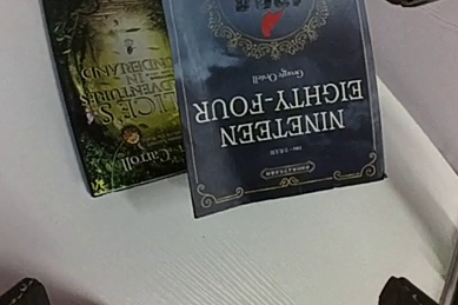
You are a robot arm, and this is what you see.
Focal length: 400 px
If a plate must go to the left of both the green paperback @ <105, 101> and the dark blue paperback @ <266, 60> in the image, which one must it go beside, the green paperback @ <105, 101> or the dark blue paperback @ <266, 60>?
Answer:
the green paperback
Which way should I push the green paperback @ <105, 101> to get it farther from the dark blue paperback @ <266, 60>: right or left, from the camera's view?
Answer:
left
